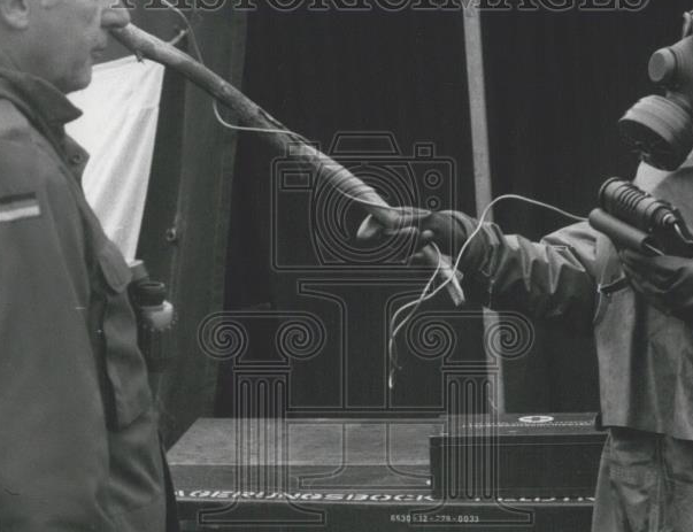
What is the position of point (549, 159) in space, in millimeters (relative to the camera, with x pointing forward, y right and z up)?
(4982, 821, 431)

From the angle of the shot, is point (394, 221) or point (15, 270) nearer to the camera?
point (15, 270)

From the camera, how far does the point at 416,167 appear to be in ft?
16.4

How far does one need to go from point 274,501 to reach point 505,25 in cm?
224

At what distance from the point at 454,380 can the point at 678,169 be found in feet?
7.93

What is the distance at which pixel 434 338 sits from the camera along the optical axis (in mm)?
5123

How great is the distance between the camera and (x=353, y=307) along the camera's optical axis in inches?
202

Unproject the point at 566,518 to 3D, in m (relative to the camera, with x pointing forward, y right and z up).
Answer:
(3.47, 0.61, -0.70)

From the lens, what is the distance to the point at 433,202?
4.97m

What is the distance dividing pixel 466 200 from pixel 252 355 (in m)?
1.08

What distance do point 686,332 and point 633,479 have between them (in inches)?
13.6

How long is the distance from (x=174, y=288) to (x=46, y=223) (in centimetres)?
272

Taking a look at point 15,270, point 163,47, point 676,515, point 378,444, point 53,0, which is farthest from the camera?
point 378,444

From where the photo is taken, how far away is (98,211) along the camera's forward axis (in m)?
4.50

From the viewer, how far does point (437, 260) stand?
2878 mm

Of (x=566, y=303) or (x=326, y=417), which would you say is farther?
(x=326, y=417)

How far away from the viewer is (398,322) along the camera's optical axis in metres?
5.06

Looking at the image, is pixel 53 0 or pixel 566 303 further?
pixel 566 303

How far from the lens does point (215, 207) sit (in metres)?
4.32

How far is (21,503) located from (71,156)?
629 mm

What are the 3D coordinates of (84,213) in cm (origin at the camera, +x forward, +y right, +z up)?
(192, -40, 8)

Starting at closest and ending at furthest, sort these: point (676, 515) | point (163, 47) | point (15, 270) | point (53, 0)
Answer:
1. point (15, 270)
2. point (53, 0)
3. point (676, 515)
4. point (163, 47)

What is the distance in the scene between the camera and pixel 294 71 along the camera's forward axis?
197 inches
